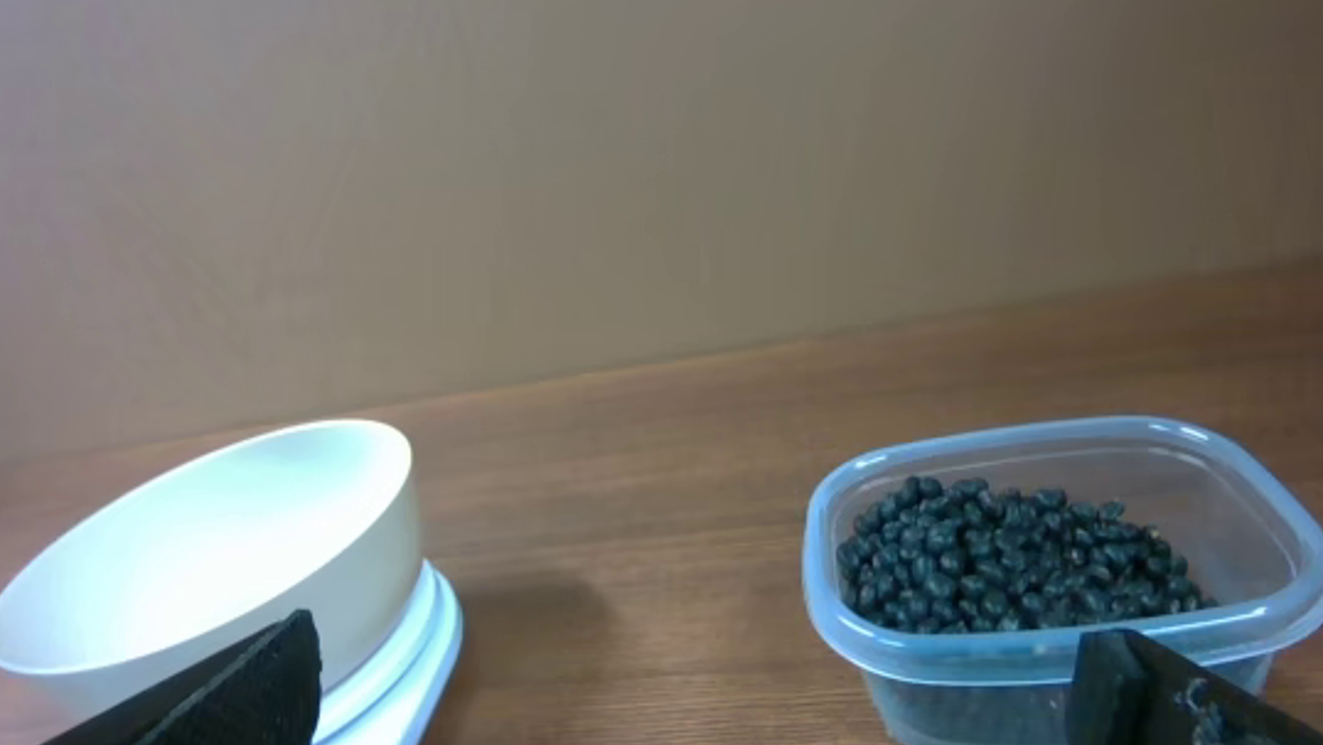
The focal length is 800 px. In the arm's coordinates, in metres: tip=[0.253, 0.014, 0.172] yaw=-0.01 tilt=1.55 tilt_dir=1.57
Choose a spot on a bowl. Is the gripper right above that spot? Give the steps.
Bowl: pixel (269, 529)
Going straight down, the gripper lands: below the image
Error right in the image ≈ -0.259 m
Error up in the image ≈ 0.257 m
Image right, in the arm's axes = (cos(yaw), sin(yaw)) = (cos(-0.01), sin(-0.01)) = (1.000, -0.010)
Image up, in the arm's axes = (-sin(yaw), cos(yaw)) = (0.010, 1.000)
Move = error right × image right + error up × image up = -0.259 × (1.000, -0.010) + 0.257 × (0.010, 1.000) = (-0.256, 0.260) m
Target = tip + move = (0.253, 0.014) + (-0.256, 0.260) = (-0.003, 0.274) m
Length of the move = √((-0.256)² + 0.260²) = 0.365 m
Lined up (within 0.02 m)? 0.365 ≥ 0.02, so no
